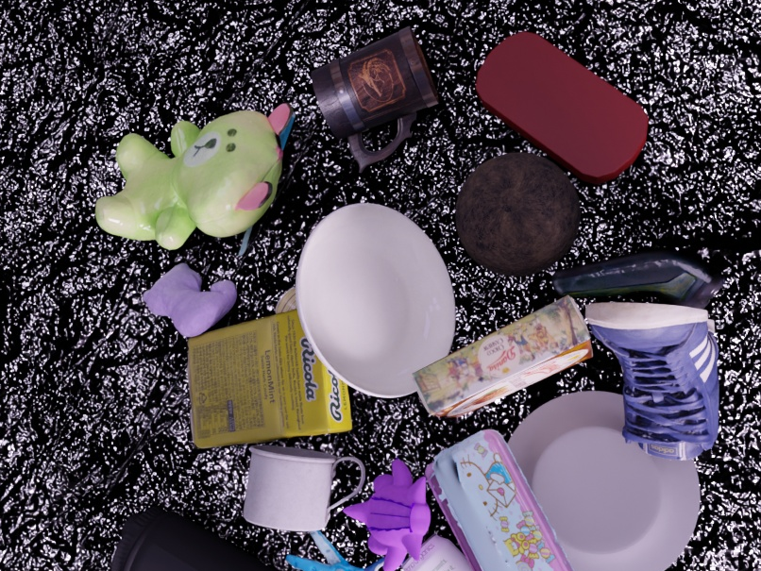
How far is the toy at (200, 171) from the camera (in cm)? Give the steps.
Opposite edges: (97, 201), (282, 169)
True span across the view: about 19.2 cm
Span in pixels = sqrt((282 - 97)^2 + (201 - 169)^2) = 188 px
Focal length: about 870 px
Depth = focal length * true span / span in pixels = 870 * 19.2 / 188 = 88.9 cm
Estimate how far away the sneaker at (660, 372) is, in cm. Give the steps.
Opposite edges: (657, 303), (658, 457)
True span across the view: about 12.2 cm
Span in pixels = sqrt((658 - 657)^2 + (457 - 303)^2) = 154 px
Depth = focal length * true span / span in pixels = 870 * 12.2 / 154 = 68.9 cm
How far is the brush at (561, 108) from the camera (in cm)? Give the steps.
Opposite edges: (487, 54), (635, 160)
True span across the view: about 17.5 cm
Span in pixels = sqrt((635 - 487)^2 + (160 - 54)^2) = 182 px
Depth = focal length * true span / span in pixels = 870 * 17.5 / 182 = 83.7 cm
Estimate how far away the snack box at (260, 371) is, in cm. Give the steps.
Opposite edges: (191, 407), (348, 387)
True span across the view: about 15.4 cm
Span in pixels = sqrt((348 - 191)^2 + (407 - 387)^2) = 158 px
Depth = focal length * true span / span in pixels = 870 * 15.4 / 158 = 84.8 cm
